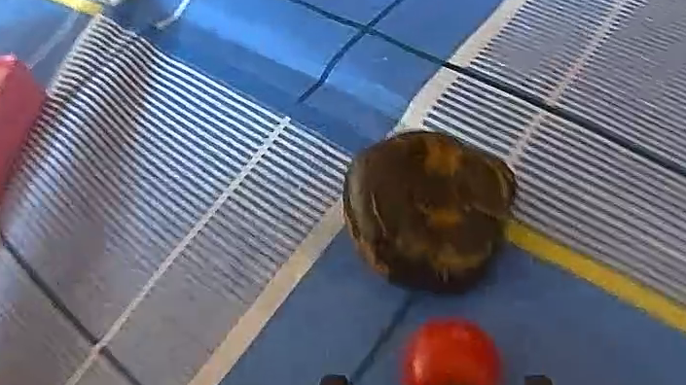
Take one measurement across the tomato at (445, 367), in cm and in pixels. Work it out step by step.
True size ≈ 2.6 cm
Opposite edges: (401, 371), (502, 363)
Size in the image = sqrt((502 - 401)^2 + (371 - 363)^2) = 101 px
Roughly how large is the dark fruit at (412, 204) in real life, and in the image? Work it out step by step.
True size ≈ 4.8 cm
Opposite edges: (343, 182), (506, 236)
Size in the image = sqrt((506 - 343)^2 + (236 - 182)^2) = 172 px
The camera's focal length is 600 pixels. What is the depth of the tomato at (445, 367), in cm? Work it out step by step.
Distance = focal length * true size / size in the image = 600 * 2.6 / 101 = 15.4 cm
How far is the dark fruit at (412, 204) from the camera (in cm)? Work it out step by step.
Distance = focal length * true size / size in the image = 600 * 4.8 / 172 = 16.7 cm
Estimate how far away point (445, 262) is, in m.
0.16
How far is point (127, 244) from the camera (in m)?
0.19
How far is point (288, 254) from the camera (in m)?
0.19
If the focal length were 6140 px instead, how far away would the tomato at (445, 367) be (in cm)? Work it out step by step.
Distance = focal length * true size / size in the image = 6140 * 2.6 / 101 = 158.1 cm
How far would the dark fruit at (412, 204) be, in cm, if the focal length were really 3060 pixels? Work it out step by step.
Distance = focal length * true size / size in the image = 3060 * 4.8 / 172 = 85.4 cm
